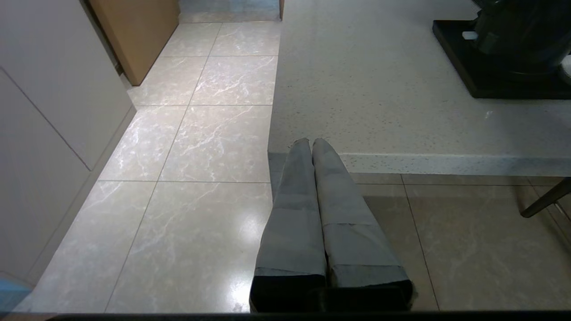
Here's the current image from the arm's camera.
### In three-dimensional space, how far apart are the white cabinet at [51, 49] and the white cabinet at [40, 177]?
~51.2cm

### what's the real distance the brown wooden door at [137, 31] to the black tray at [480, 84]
~206.8cm

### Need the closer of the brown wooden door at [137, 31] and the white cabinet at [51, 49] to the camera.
the white cabinet

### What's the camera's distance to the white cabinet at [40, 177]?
~111.1cm

